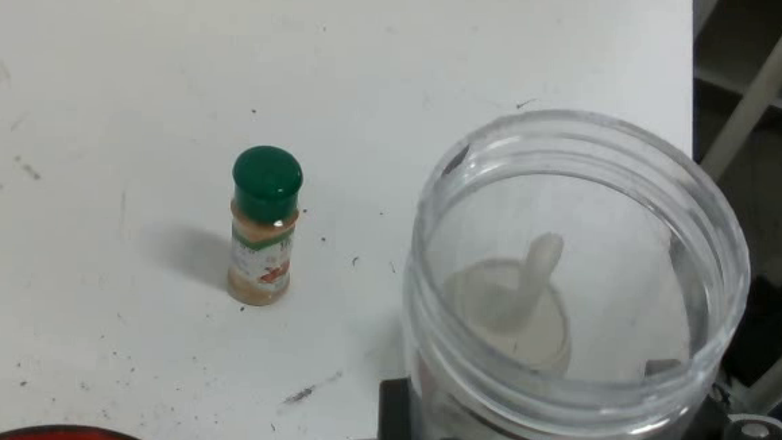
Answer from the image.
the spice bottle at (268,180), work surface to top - 10.1 centimeters
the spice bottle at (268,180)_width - 3.3 centimeters
